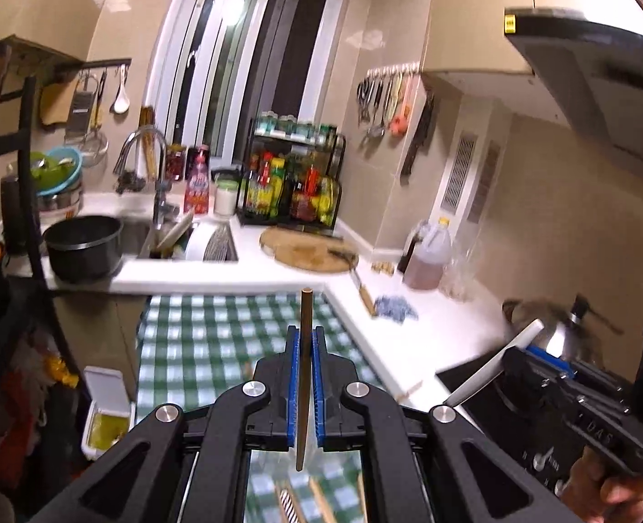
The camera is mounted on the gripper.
### Find the distance between the point at 289,488 and the camera. A rough figure will do. Spell it out.
Thirty-one centimetres

### Find the distance between the point at 306,171 and the camera. A rough figure will do. Spell it out.
One hundred eleven centimetres

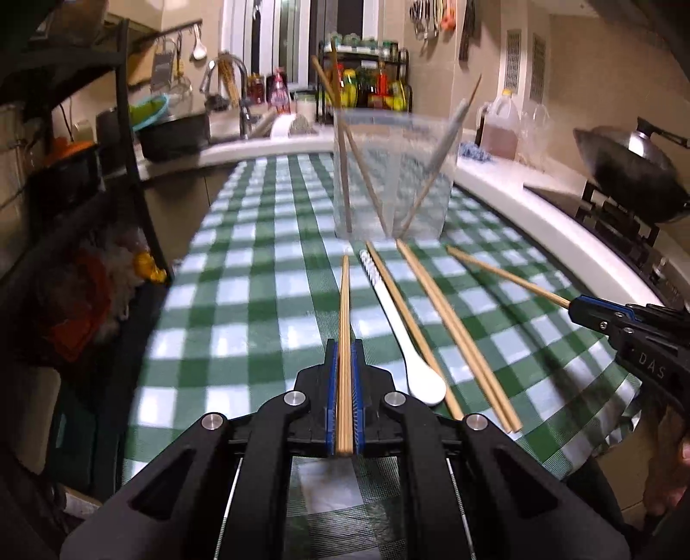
### Find the distance between the single chopstick at 409,328 and the camera. A rough figure will do. Spell it out.
Twenty-one centimetres

### Find the distance between the point at 535,306 and the camera. A rough figure will do. Spell it out.
Twenty-four centimetres

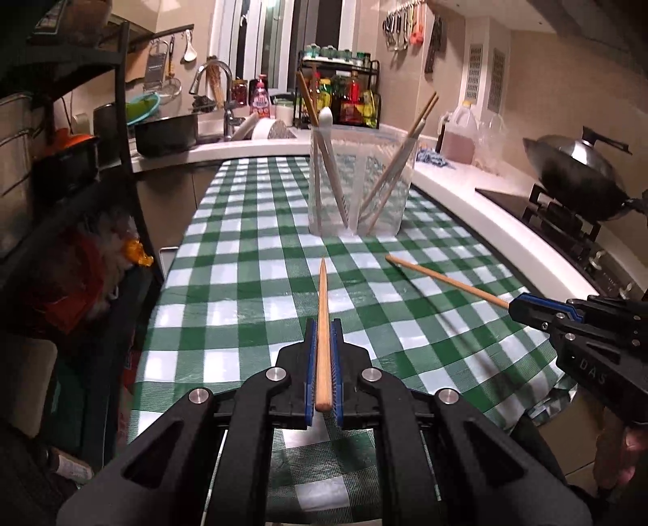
### Find the distance between the green-and-white checked tablecloth at 250,283 and the camera. A rough figure will do. Spell it out.
Twenty-seven centimetres

### Find the distance between the point at 503,259 and the camera. A rough figure will do. Spell it out.
Thirty-four centimetres

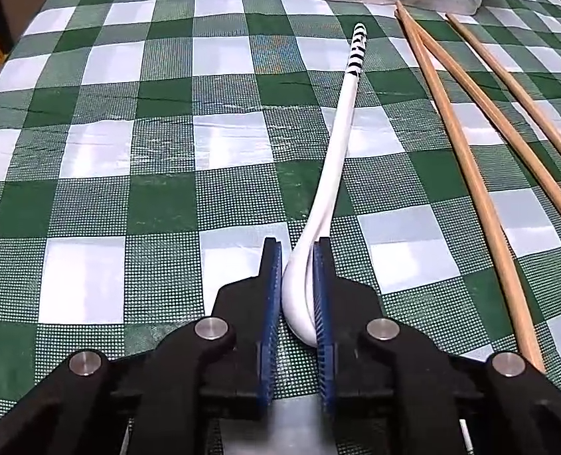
### Find the distance between the white spoon at 332,181 and the camera. A rough figure will do. Spell it out.
Fifteen centimetres

### Find the distance between the point at 123,188 and the camera. A rough figure will do. Spell it out.
Fifteen centimetres

